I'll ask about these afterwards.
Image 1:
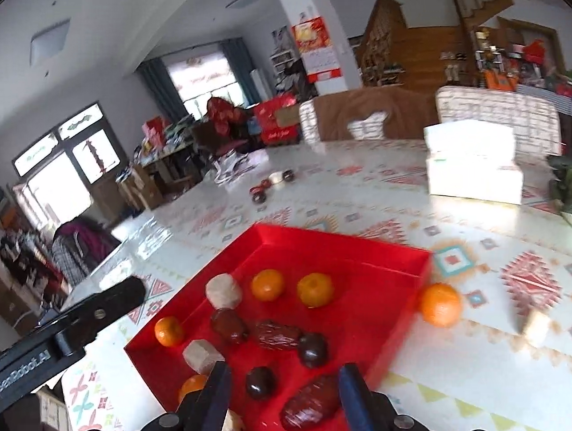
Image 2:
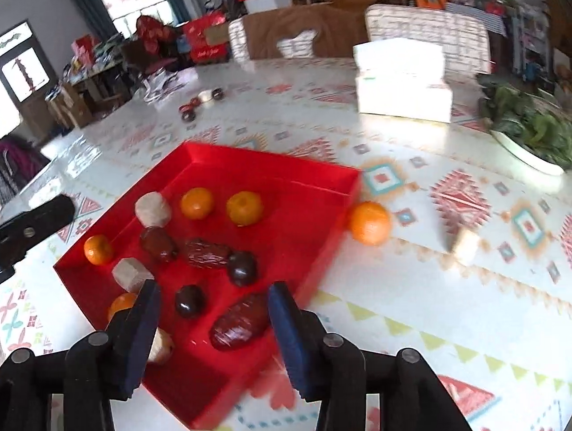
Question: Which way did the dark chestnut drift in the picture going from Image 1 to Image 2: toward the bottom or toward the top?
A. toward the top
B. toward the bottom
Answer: A.

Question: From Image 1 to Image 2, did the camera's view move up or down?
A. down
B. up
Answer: A.

